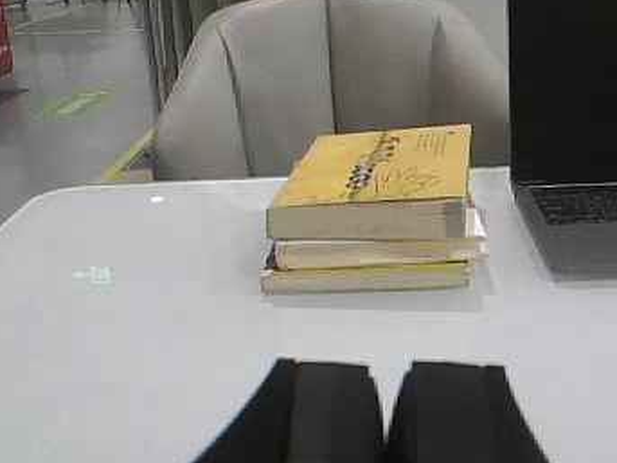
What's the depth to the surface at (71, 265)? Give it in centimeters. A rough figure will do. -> About 74 centimeters.
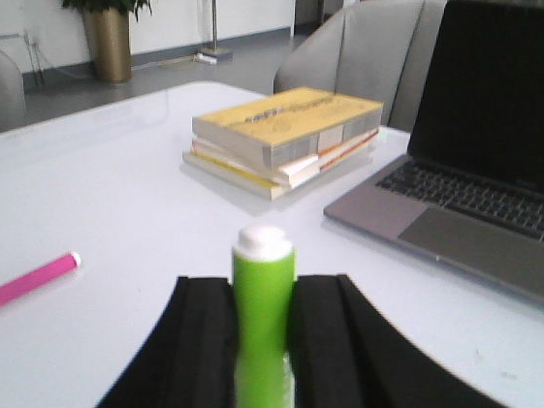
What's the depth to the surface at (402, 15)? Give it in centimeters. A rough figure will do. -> About 100 centimeters.
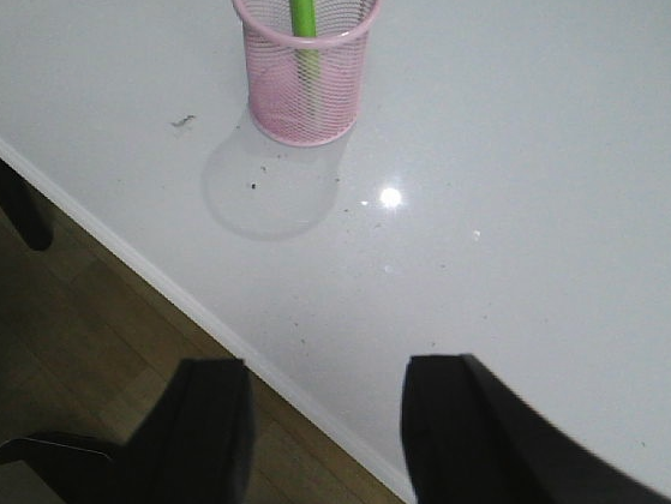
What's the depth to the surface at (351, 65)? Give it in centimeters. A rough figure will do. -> About 36 centimeters.
